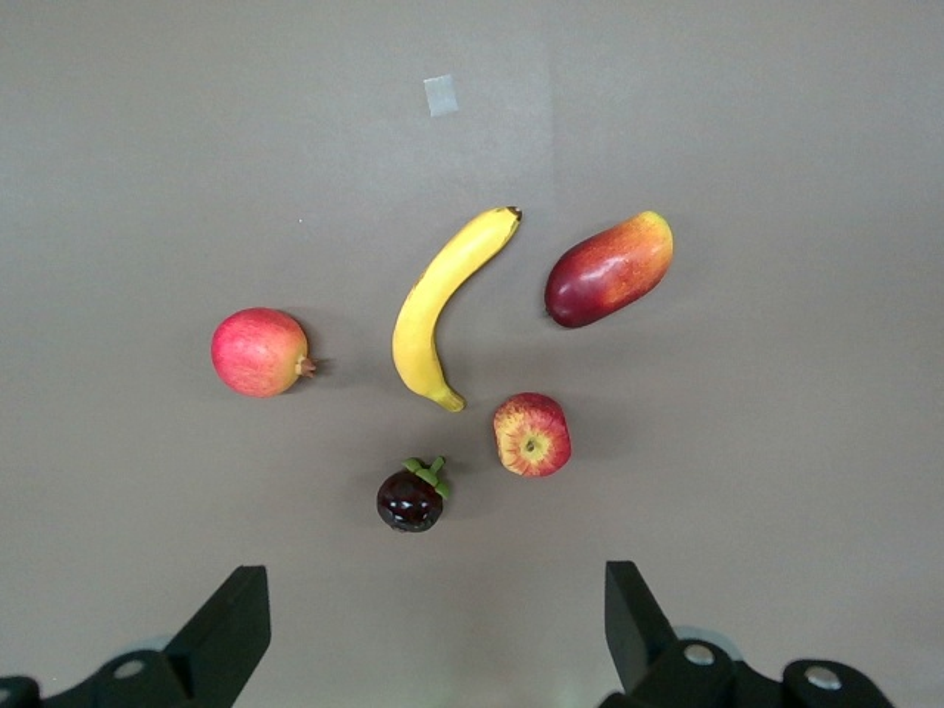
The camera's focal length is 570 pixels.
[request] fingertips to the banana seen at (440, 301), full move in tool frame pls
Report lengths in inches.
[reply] 0.8in left, 3.3in up, 12.9in forward
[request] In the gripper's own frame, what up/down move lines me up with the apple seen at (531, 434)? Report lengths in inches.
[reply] 1.1in down
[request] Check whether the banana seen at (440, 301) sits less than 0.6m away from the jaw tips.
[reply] Yes
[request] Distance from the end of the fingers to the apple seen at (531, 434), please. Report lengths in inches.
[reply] ~12.7in
